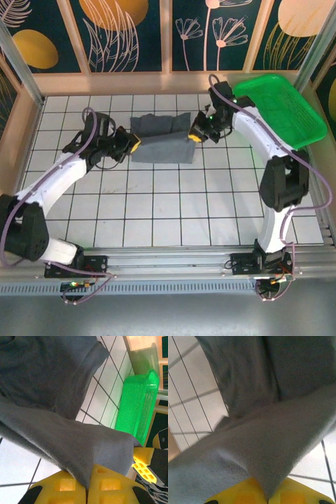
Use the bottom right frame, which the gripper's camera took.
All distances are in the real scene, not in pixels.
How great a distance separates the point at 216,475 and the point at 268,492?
0.09 metres

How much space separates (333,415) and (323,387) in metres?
0.07

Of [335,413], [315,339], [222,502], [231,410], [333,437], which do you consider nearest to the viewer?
[222,502]

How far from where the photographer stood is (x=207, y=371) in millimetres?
359

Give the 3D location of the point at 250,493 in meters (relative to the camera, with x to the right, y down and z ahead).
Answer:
(-0.001, 0.032, 0.070)

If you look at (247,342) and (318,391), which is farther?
(247,342)

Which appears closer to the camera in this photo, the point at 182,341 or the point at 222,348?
the point at 222,348

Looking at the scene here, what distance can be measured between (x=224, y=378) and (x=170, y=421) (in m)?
0.40

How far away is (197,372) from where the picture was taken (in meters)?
0.39

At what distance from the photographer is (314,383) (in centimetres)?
20.7

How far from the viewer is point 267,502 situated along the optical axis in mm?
61

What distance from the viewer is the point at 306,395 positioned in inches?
8.40

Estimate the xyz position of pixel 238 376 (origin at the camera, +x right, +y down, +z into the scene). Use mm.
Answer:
(-24, -79, 293)

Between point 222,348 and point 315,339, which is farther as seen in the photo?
point 222,348

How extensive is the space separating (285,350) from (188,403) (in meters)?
0.35

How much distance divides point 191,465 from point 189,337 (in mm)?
298

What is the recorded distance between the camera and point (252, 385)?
0.28 meters

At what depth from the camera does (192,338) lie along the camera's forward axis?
0.35 m

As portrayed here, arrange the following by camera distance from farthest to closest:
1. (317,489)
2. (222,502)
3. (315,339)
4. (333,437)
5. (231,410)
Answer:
(231,410) > (317,489) > (333,437) > (315,339) > (222,502)

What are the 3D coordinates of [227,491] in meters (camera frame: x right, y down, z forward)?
(-0.011, 0.031, 0.071)

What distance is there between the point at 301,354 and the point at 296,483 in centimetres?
18.0

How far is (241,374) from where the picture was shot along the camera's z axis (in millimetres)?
289

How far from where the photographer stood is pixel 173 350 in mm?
415
